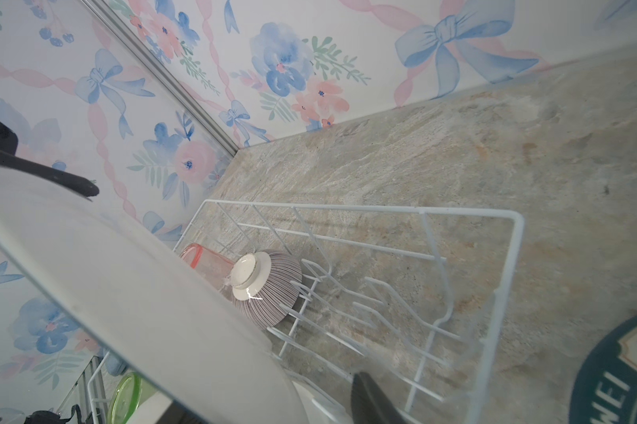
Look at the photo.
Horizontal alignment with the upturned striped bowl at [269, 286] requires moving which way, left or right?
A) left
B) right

A

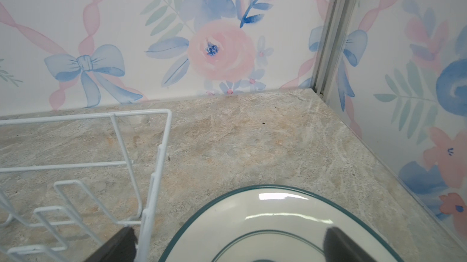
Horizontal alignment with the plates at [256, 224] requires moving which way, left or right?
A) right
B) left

A

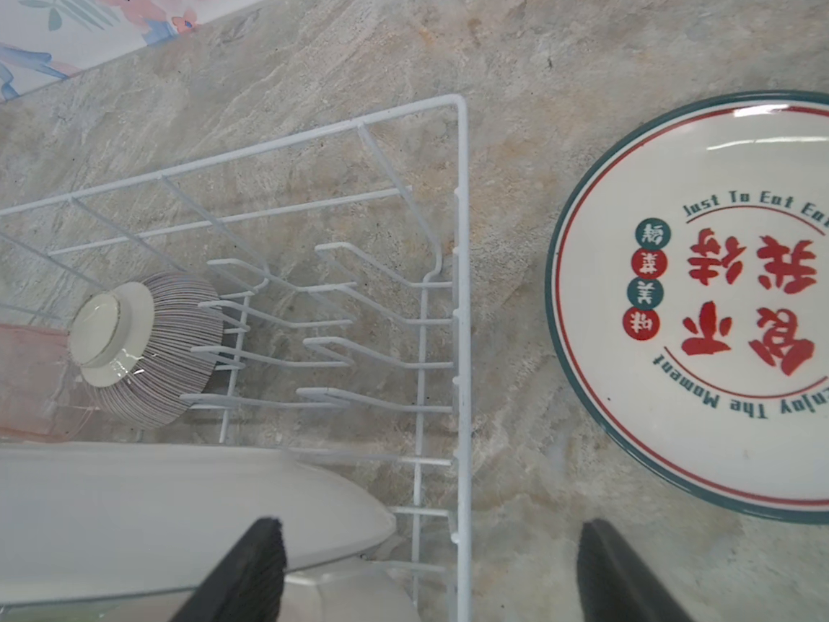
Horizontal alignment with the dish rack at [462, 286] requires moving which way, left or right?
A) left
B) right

B

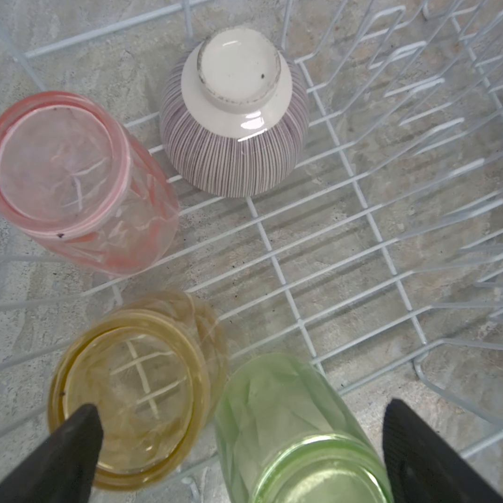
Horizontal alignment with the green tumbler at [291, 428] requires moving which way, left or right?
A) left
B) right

B

